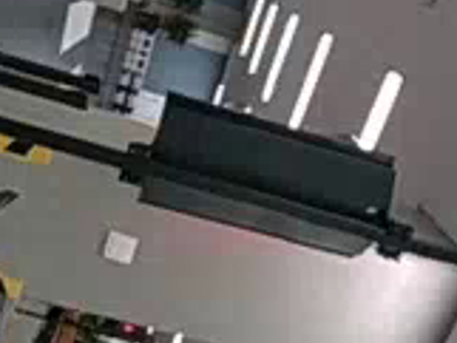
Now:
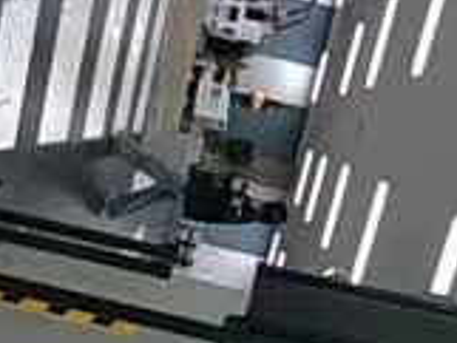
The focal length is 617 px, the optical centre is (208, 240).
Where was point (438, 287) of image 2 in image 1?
[365, 143]
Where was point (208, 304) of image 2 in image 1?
[121, 135]
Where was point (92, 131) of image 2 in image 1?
out of view
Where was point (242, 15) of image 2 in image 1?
out of view
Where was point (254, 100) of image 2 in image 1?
out of view
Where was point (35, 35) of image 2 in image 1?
out of view
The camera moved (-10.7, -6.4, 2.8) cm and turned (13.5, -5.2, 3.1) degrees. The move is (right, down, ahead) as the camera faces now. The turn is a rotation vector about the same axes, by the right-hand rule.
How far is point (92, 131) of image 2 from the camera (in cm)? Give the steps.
In image 1: out of view, so can't triangulate
Estimated depth ~ 418.8 cm
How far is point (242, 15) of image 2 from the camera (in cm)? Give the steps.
In image 1: out of view, so can't triangulate
Estimated depth ~ 850.5 cm
